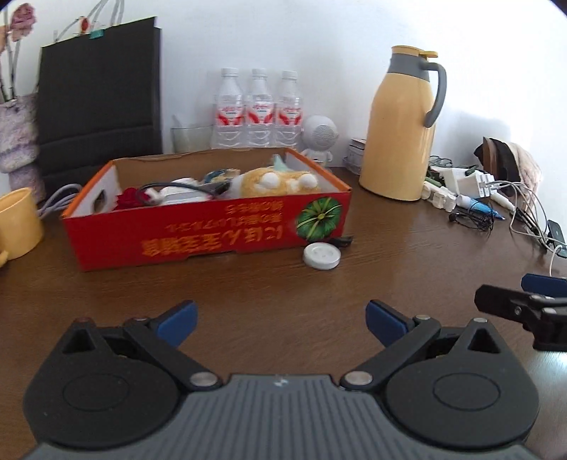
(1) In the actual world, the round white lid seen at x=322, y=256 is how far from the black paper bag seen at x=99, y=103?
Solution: 44.0 cm
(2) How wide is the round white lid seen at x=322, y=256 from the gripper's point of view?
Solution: 4.1 cm
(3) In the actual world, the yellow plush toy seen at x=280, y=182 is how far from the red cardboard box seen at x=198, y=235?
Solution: 11.2 cm
